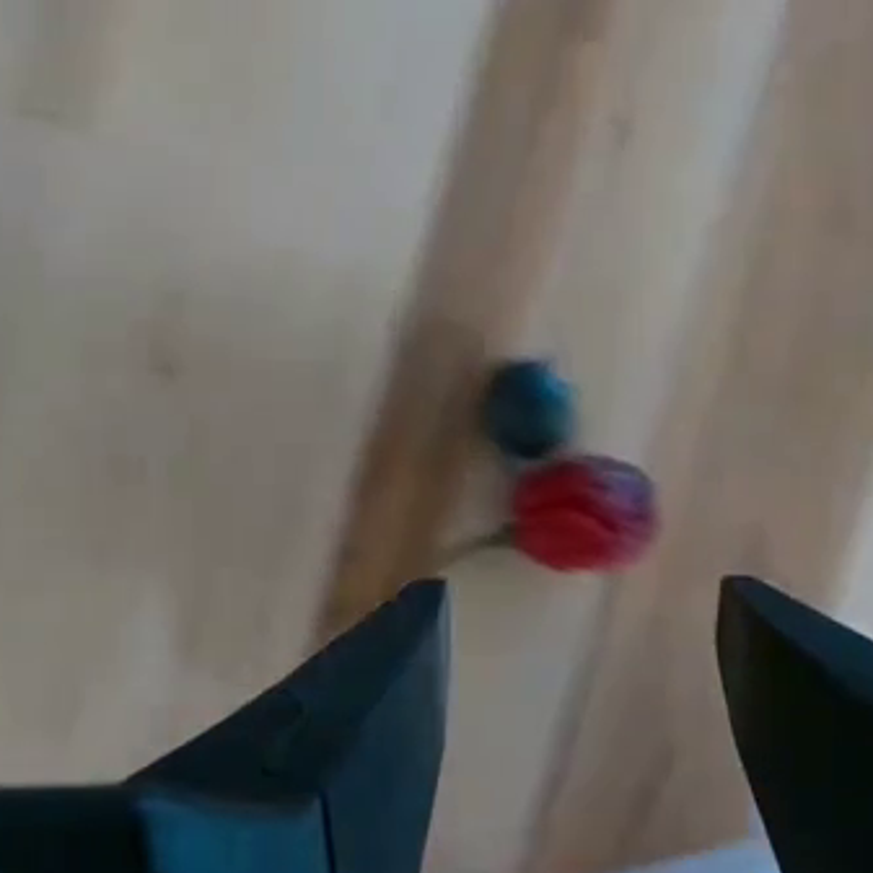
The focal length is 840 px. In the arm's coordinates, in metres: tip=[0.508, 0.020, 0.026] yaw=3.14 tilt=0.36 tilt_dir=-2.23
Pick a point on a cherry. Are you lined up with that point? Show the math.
Cherry: pixel (581, 509)
Going straight down, the gripper lands at: (537, 572)
Offset right in the picture ≈ 0.004 m
Offset up in the picture ≈ 0.012 m
Picture right, in the arm's axes = (cos(yaw), sin(yaw)) = (cos(3.14), sin(3.14)) = (-1.000, 0.002)
Picture up, in the arm's axes = (-sin(yaw), cos(yaw)) = (-0.002, -1.000)
Move = offset right × picture right + offset up × picture up = 0.004 × (-1.000, 0.002) + 0.012 × (-0.002, -1.000) = (-0.004, -0.012) m
New position = tip + move = (0.508, 0.020) + (-0.004, -0.012) = (0.504, 0.008) m
Distance to move = √((-0.004)² + (-0.012)²) = 0.013 m
Lined up (within 0.02 m)? 0.013 < 0.02, so yes
